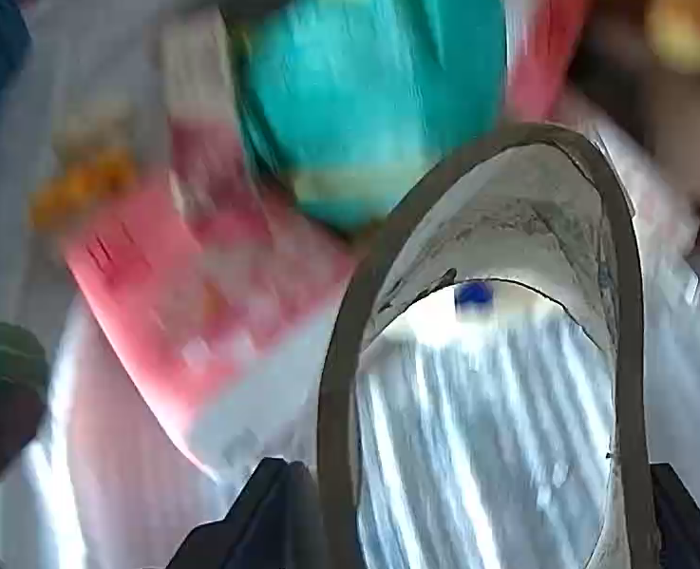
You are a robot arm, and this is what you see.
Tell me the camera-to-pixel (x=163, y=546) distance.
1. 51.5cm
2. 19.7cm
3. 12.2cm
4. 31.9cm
2
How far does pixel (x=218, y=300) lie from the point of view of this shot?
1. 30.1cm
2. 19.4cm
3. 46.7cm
2
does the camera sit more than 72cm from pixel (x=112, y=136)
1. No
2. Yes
1
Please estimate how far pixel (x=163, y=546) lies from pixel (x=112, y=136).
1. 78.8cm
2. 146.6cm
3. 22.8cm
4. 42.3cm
3
